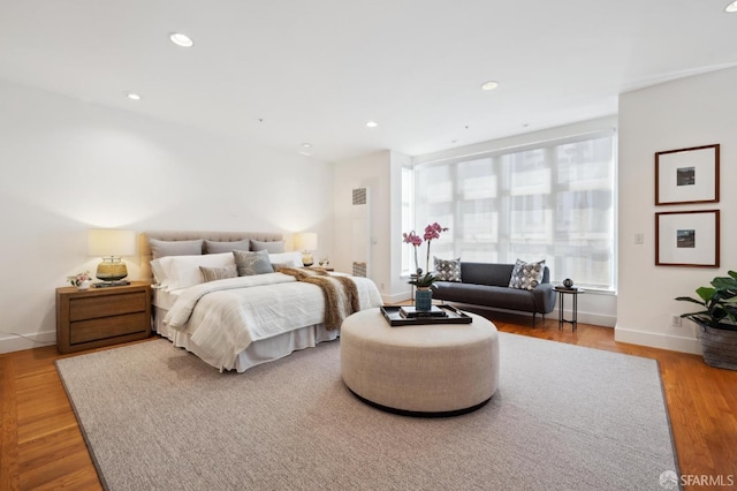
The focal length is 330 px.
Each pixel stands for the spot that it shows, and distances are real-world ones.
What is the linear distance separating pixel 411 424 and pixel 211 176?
4.34m

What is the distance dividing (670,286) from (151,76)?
5448mm

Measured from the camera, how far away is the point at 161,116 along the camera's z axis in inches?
164

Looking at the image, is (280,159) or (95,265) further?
(280,159)

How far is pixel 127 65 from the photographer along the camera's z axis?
2.91m

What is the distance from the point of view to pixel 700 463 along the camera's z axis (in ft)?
5.39

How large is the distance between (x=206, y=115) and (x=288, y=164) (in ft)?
5.91

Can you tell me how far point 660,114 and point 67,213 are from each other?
6.30 meters

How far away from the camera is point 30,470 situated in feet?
5.30

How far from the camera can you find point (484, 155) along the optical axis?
17.6ft

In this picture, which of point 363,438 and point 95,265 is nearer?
point 363,438

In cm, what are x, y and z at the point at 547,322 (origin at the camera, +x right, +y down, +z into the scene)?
(244, 104, 452)

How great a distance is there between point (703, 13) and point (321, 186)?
5.24 m

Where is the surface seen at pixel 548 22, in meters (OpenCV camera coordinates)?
(1.29, -1.59, 2.37)

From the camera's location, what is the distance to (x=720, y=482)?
1.52 m

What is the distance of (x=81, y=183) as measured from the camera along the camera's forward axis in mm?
3693

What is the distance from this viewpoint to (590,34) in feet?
8.21

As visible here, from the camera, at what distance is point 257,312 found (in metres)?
2.87

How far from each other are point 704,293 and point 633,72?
6.93ft

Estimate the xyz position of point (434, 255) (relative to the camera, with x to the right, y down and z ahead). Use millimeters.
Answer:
(1214, 180, 6082)

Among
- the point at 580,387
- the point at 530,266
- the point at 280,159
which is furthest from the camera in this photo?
the point at 280,159

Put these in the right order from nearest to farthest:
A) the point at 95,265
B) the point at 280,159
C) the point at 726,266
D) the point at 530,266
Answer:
the point at 726,266
the point at 95,265
the point at 530,266
the point at 280,159

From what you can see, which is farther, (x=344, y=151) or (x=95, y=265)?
(x=344, y=151)
